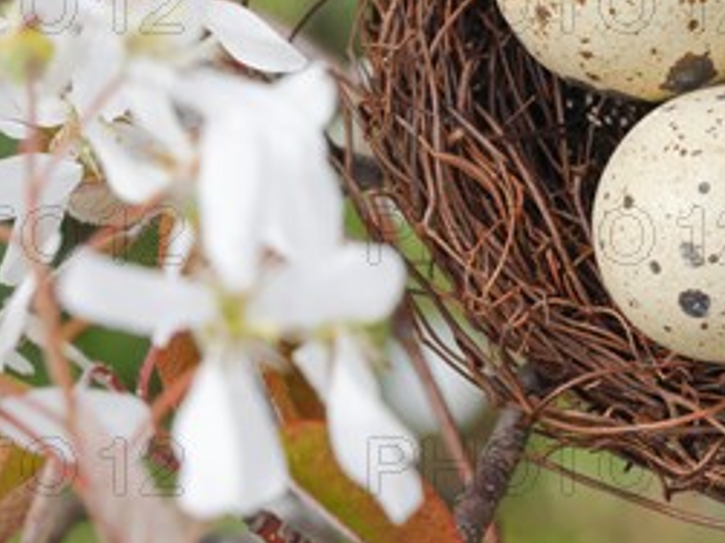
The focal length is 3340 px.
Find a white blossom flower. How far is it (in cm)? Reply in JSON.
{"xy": [264, 301], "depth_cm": 24.4}
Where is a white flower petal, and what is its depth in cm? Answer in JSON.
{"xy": [229, 440], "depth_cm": 24.0}
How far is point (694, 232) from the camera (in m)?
0.326
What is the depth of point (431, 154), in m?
0.339
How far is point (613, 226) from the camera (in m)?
0.333
